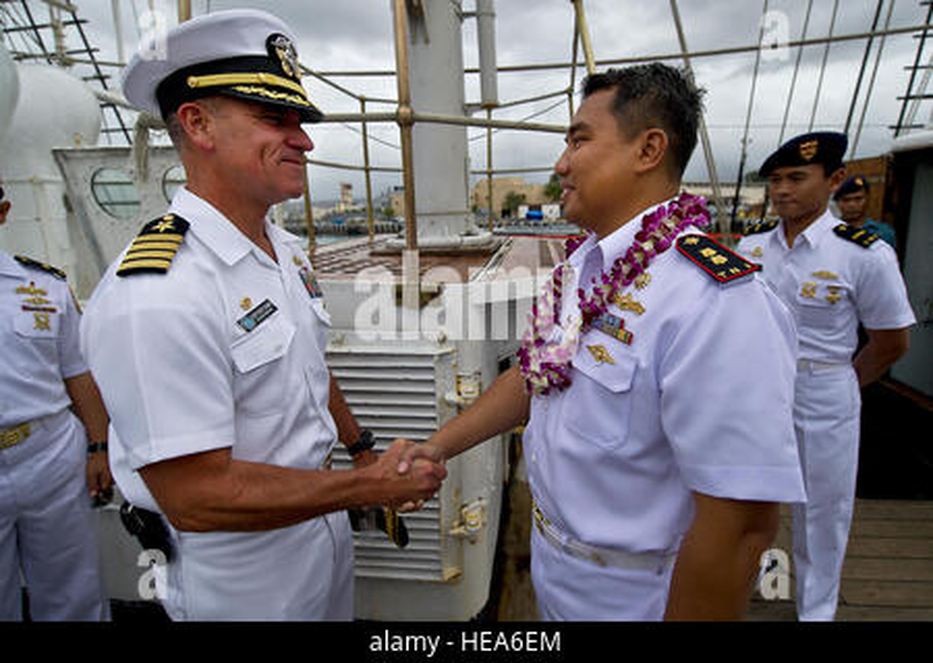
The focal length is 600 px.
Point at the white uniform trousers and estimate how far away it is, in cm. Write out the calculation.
Position in the image: (824, 485)
Edge pixels: (817, 620), (832, 367)
Size in the image = √((832 - 817)² + (620 - 367)²) = 253 px
True size ≈ 67.6 cm
Depth = focal length × true size / size in the image = 600 × 67.6 / 253 = 160.3 cm
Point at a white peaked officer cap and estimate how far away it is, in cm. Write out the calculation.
Position in the image: (218, 65)
Edge pixels: (123, 71), (297, 61)
Size in the image = √((297 - 123)² + (71 - 61)²) = 174 px
True size ≈ 26.5 cm
Depth = focal length × true size / size in the image = 600 × 26.5 / 174 = 91.4 cm
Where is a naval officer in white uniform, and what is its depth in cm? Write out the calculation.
Position in the image: (233, 347)
Edge pixels: (204, 19), (258, 616)
Size in the image = √((258 - 204)² + (616 - 19)²) = 599 px
True size ≈ 90.9 cm
Depth = focal length × true size / size in the image = 600 × 90.9 / 599 = 91.1 cm
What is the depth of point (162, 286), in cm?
81.0
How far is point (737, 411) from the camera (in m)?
0.710
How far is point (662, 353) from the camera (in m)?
0.774
